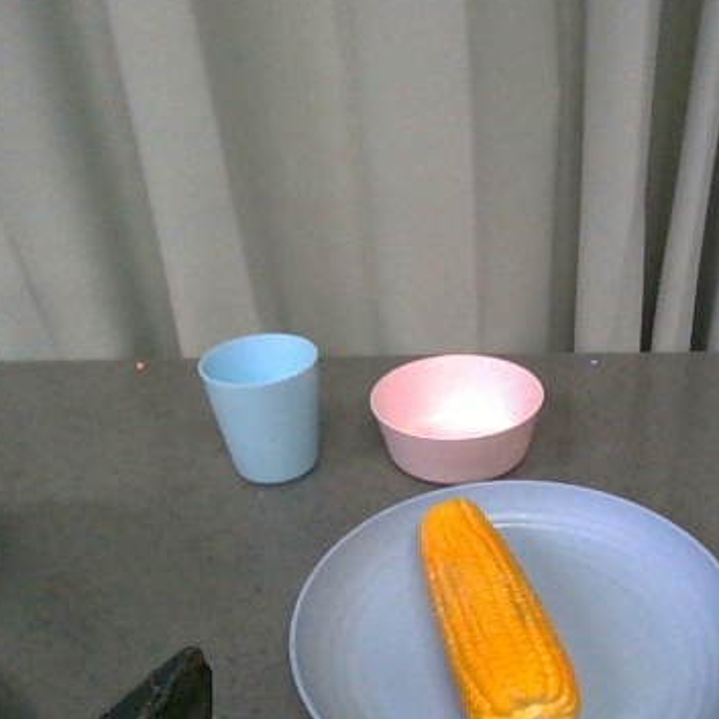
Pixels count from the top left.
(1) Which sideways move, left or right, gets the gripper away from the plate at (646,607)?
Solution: left
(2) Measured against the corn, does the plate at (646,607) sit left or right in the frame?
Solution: right
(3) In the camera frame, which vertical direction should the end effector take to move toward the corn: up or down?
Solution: down
